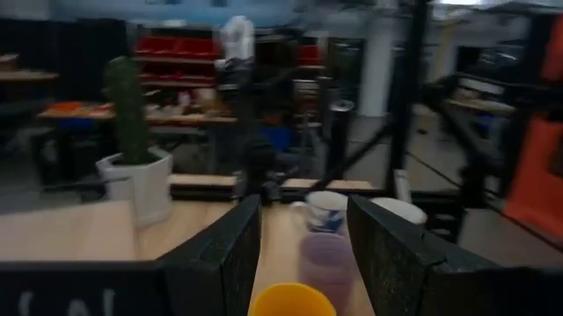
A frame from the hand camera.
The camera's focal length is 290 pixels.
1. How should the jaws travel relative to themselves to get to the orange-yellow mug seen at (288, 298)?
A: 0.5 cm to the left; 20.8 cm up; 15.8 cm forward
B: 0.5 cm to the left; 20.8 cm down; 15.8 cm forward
B
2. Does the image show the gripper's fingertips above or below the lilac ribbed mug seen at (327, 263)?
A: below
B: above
B
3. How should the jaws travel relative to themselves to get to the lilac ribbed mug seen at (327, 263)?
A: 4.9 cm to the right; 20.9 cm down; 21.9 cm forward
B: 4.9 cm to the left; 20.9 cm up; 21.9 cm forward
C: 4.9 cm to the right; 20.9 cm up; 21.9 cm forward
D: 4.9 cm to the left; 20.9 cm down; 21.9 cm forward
A
